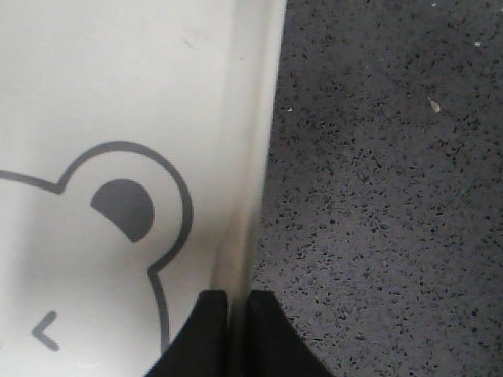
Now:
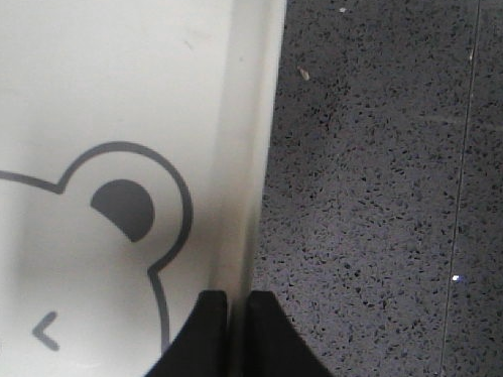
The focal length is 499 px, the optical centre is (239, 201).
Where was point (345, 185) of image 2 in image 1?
[468, 222]
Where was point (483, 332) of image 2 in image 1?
out of view
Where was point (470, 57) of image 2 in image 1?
out of view
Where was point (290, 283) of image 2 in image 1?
[406, 317]
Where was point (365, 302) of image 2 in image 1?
[481, 343]
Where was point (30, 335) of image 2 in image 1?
moved
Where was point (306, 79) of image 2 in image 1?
[436, 110]
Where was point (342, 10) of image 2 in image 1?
[476, 44]
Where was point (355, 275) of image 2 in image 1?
[473, 315]
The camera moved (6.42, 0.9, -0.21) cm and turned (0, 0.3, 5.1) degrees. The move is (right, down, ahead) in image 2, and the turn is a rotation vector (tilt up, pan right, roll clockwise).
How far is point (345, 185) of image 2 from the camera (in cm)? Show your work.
In image 1: (468, 222)
Lens distortion: small
With the camera's turn undone = (468, 222) rotated by (0, -0.3, -5.1) degrees = (466, 202)
Parallax in x = 466 - 345 = 121 px
Pixels from centre = 466 - 239 = 227 px
Depth = (focal length * move right - pixels from centre * move ahead) / parallax = (499 * 6.42 - 227 * (-0.21)) / 121 = (3203.58 - (-47.67)) / 121 = 3251.25 / 121 = 26.9 cm
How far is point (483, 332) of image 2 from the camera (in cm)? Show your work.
In image 1: out of view, so can't triangulate
Depth ≈ 26.4 cm
